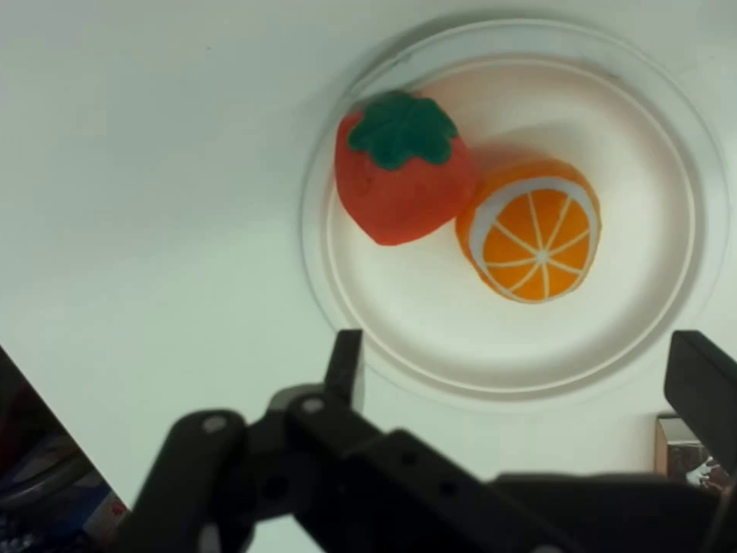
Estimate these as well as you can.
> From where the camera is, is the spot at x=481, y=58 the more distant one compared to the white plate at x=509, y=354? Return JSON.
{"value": false}
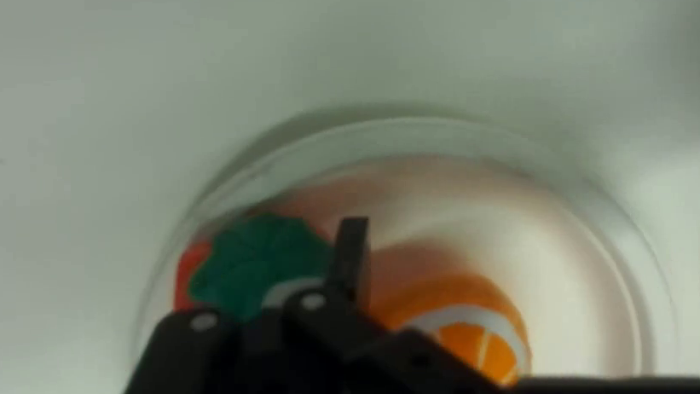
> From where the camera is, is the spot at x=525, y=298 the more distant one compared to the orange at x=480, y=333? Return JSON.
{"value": true}
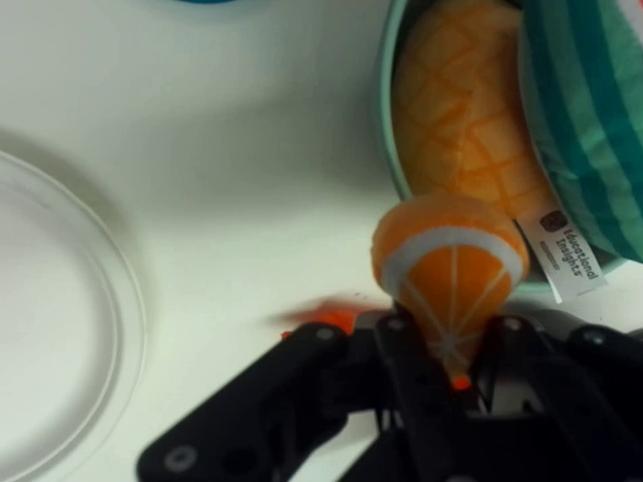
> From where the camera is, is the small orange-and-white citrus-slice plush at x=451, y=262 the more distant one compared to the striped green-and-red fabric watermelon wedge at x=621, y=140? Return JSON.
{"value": false}
